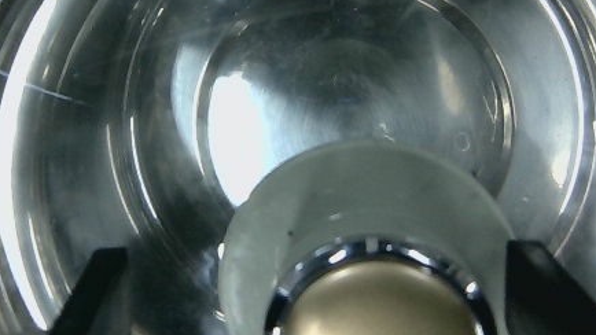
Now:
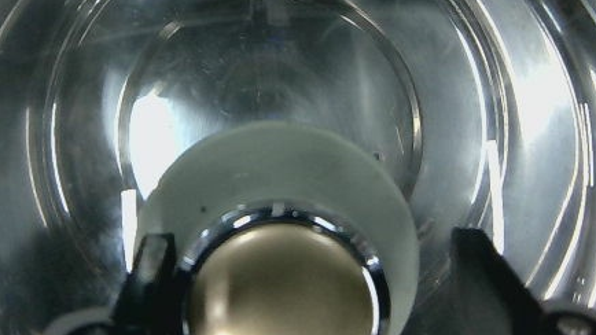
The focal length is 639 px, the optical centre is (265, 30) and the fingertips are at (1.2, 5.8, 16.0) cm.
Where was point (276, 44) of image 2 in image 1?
[352, 34]
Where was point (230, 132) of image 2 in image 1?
[315, 152]
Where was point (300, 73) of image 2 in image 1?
[378, 62]
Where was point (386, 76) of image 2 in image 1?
[469, 60]
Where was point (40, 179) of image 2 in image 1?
[124, 178]
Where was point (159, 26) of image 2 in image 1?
[230, 23]
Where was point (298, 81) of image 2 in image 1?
[377, 71]
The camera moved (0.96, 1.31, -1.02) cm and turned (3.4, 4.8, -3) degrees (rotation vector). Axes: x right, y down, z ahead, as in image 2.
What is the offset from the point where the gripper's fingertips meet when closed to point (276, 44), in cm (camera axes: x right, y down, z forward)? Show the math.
Match in image 1: (352, 34)
Lens distortion: small
Corrected for the turn = (352, 34) rotated by (-3.4, -4.8, 3) degrees = (297, 75)
Shift in y = 75 - 44 = 31 px
Pixels from centre = 75 - 30 = 45 px
Depth = (focal length · move down - pixels from centre · move ahead) / shift = (639 · 1.31 - 45 · (-1.02)) / 31 = (837.09 - (-45.9)) / 31 = 882.99 / 31 = 28.5 cm
Right of the camera = (x - centre x) · depth / focal length = (276 - 265) · 28.5 / 639 = 0.5 cm
Down from the camera = (y - centre y) · depth / focal length = (44 - 30) · 28.5 / 639 = 0.6 cm
Offset = (right, down, depth) - fingertips = (0.5, 0.6, 28.5) - (1.2, 5.8, 16.0) = (-0.7, -5.2, 12.5) cm
Would the fingertips close on that exact spot? no
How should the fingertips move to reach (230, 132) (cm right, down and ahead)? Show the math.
Match in image 1: (315, 152)
Lens distortion: small
Corrected for the turn = (315, 152) rotated by (-3.4, -4.8, 3) degrees = (254, 193)
Shift in y = 193 - 132 = 61 px
Pixels from centre = 193 - 30 = 163 px
Depth = (focal length · move down - pixels from centre · move ahead) / shift = (639 · 1.31 - 163 · (-1.02)) / 61 = (837.09 - (-166.26)) / 61 = 1003.35 / 61 = 16.4 cm
Right of the camera = (x - centre x) · depth / focal length = (230 - 265) · 16.4 / 639 = -0.9 cm
Down from the camera = (y - centre y) · depth / focal length = (132 - 30) · 16.4 / 639 = 2.6 cm
Offset = (right, down, depth) - fingertips = (-0.9, 2.6, 16.4) - (1.2, 5.8, 16.0) = (-2.1, -3.2, 0.4) cm
Would the fingertips close on that exact spot? no
